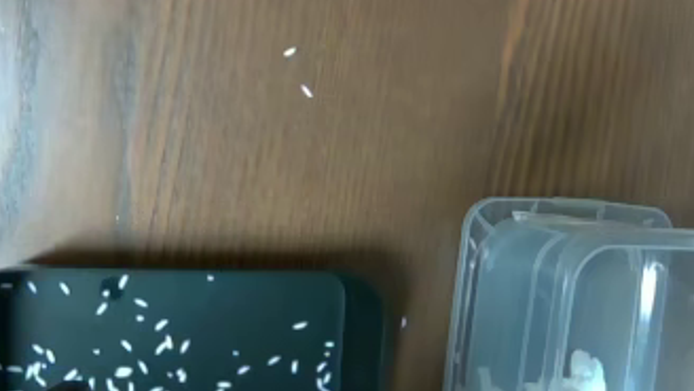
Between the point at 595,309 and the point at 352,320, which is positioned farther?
the point at 595,309

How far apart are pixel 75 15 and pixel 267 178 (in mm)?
117

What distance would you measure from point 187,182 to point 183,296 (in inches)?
2.22

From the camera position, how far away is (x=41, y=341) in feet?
1.10

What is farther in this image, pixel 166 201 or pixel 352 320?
pixel 352 320

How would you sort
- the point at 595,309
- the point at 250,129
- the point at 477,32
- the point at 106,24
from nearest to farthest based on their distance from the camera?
the point at 106,24 < the point at 250,129 < the point at 477,32 < the point at 595,309

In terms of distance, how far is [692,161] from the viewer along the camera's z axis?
1.394 ft

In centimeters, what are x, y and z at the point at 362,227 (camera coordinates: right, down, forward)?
(0.9, 1.7, 37.2)

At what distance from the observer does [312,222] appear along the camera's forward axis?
1.196ft

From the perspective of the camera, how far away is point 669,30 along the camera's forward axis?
1.338ft

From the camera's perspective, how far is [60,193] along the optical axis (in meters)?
0.33

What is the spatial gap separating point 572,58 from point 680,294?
0.15m

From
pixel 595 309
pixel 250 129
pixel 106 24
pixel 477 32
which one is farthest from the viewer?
pixel 595 309

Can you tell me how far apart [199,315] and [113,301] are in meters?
0.04

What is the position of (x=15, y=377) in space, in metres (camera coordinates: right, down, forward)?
(-0.154, 0.085, 0.334)

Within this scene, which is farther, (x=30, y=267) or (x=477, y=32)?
(x=477, y=32)

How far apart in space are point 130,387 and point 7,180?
11.5 cm

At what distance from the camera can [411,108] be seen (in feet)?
1.22

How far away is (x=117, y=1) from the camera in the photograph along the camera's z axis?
326 mm

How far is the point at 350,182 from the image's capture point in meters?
0.37

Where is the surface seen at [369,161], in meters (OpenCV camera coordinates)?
(0.013, -0.018, 0.368)

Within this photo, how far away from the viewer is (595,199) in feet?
1.34

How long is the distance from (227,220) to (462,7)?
170 mm
